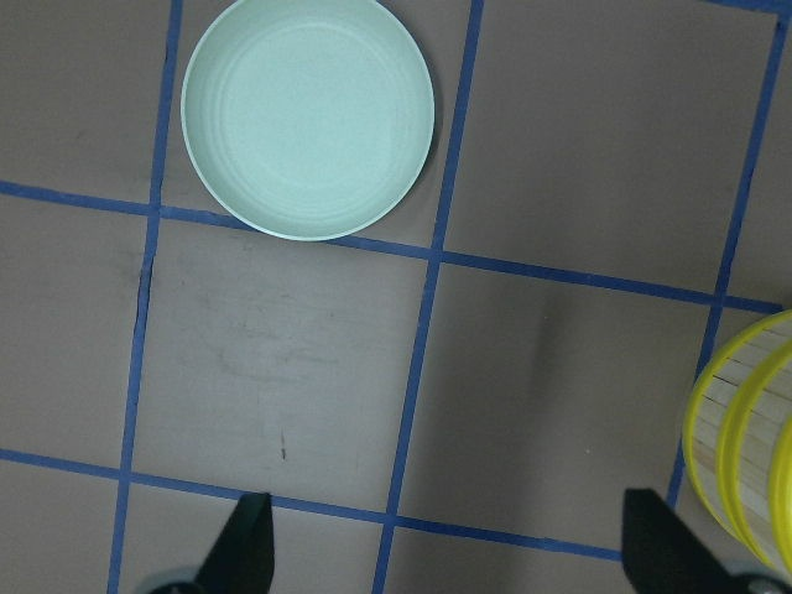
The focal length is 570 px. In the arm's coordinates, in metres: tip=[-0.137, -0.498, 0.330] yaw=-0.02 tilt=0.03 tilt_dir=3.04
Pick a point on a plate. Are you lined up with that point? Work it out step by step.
Plate: pixel (309, 99)
Going straight down, the gripper lands at: (425, 325)
Offset right in the image ≈ -0.094 m
Offset up in the image ≈ 0.190 m
Image right, in the arm's axes = (cos(yaw), sin(yaw)) = (cos(-0.02), sin(-0.02)) = (1.000, -0.020)
Image up, in the arm's axes = (-sin(yaw), cos(yaw)) = (0.020, 1.000)
Move = offset right * image right + offset up * image up = -0.094 * (1.000, -0.020) + 0.190 * (0.020, 1.000) = (-0.090, 0.192) m
Target = tip + move = (-0.137, -0.498) + (-0.090, 0.192) = (-0.227, -0.306) m
Distance to move = sqrt((-0.090)^2 + 0.192^2) = 0.212 m
Lined up (within 0.02 m)? 0.212 >= 0.02, so no
